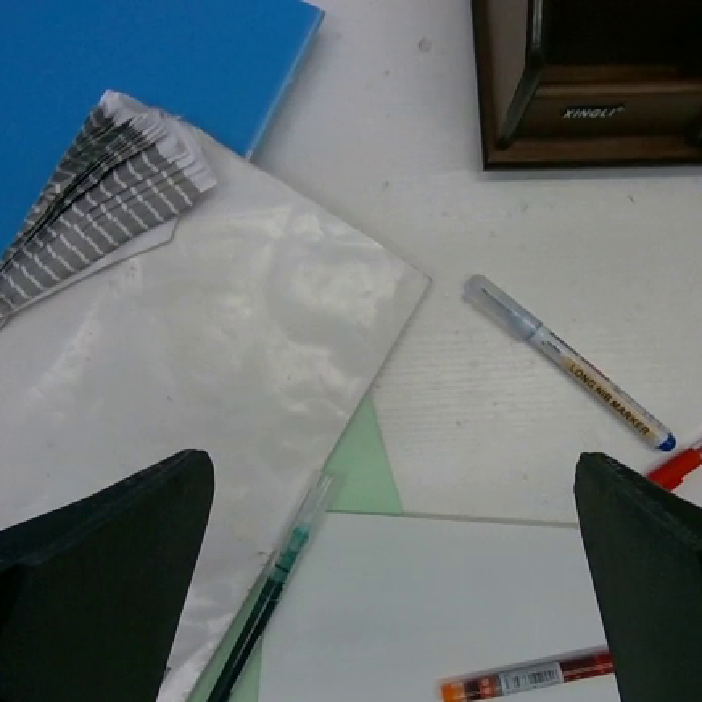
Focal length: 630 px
Which way, right or left, should a helper shove the red pen located at (672, 474), as seen by the camera, so the gap between it and the gripper grows?
Answer:
right
If the arm swaps the places of the green pen located at (313, 506) and the red pen located at (672, 474), which way does the green pen located at (313, 506) travel in the image, left or right?
Answer:
right
